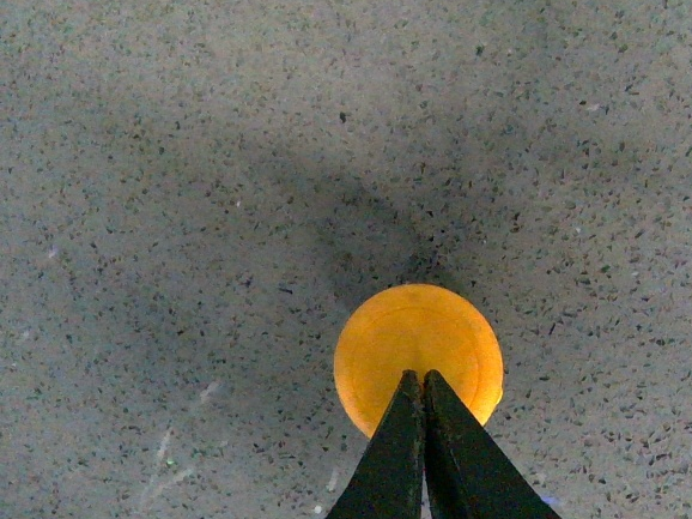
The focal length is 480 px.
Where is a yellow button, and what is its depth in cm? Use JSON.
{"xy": [422, 327], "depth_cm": 10.3}
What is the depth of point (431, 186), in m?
0.177
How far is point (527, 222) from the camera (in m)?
0.170
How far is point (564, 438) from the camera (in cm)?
16.4
